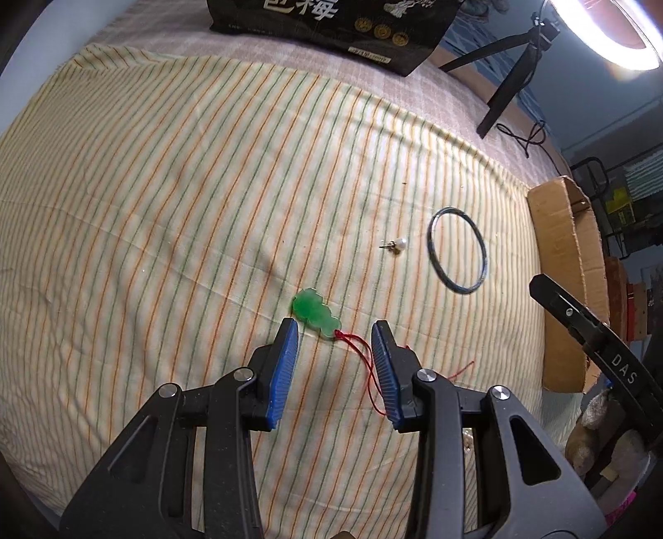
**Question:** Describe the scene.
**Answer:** A black gripper with blue pads reaches over a striped cloth on which lie a green ornament with a red cord, a dark ring-shaped band and a small stud with a round white end. A black bag sits at the top, and a cardboard box stands on the right. A bright ring light and a black stand are in the upper right corner.

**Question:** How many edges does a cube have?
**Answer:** Twelve edges

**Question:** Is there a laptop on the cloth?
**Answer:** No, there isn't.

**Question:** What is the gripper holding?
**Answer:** The gripper doesn't appear to be holding anything; its jaws are open.

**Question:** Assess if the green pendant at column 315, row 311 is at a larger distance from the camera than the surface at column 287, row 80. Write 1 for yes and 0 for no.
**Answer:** 0

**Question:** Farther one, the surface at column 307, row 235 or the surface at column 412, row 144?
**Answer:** surface at column 412, row 144

